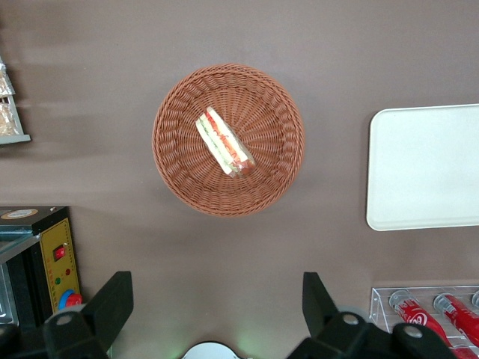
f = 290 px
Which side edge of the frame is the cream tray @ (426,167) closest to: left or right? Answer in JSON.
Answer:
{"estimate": "right"}
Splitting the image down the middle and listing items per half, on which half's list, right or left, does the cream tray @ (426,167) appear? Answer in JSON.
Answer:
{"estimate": "right"}
